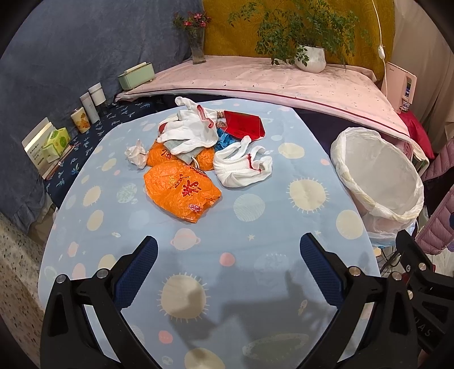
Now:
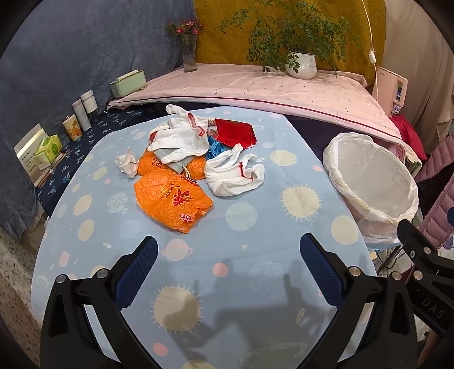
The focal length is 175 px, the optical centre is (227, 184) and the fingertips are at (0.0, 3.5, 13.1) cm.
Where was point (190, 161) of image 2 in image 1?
[199, 153]
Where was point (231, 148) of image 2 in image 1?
[240, 140]
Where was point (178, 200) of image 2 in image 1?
[187, 190]
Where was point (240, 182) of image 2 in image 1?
[248, 174]
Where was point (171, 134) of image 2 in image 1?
[181, 126]
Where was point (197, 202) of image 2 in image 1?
[206, 193]
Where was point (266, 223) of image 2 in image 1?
[273, 215]
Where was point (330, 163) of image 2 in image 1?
[337, 157]
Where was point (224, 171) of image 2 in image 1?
[233, 163]
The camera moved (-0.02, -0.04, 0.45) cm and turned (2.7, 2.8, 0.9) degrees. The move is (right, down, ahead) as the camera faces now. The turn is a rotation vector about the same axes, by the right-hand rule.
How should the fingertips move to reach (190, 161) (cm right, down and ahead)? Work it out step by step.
Same point in image 1: (199, 153)
Lens distortion: small
Corrected for the turn = (199, 153) rotated by (-2.7, -2.8, -0.9) degrees = (190, 162)
Parallax in y = 162 - 161 = 1 px, too small to triangulate
Depth ≈ 30.2 cm
Right of the camera ≈ -6.6 cm
Down from the camera ≈ -4.0 cm
Offset = (right, down, depth) - fingertips = (-6.6, -4.0, 30.2) - (0.0, 3.5, 13.1) = (-6.6, -7.5, 17.1) cm
Would closing now pinch that exact spot? no
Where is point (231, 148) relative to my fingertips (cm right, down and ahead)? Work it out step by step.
Same point in image 1: (240, 140)
Lens distortion: small
Corrected for the turn = (240, 140) rotated by (-2.7, -2.8, -0.9) degrees = (231, 149)
Parallax in y = 149 - 148 = 1 px, too small to triangulate
Depth ≈ 35.2 cm
Right of the camera = (x - centre x) · depth / focal length = (231 - 227) · 35.2 / 175 = 0.8 cm
Down from the camera = (y - centre y) · depth / focal length = (148 - 184) · 35.2 / 175 = -7.2 cm
Offset = (right, down, depth) - fingertips = (0.8, -7.2, 35.2) - (0.0, 3.5, 13.1) = (0.8, -10.7, 22.1) cm
Would closing now pinch that exact spot? no
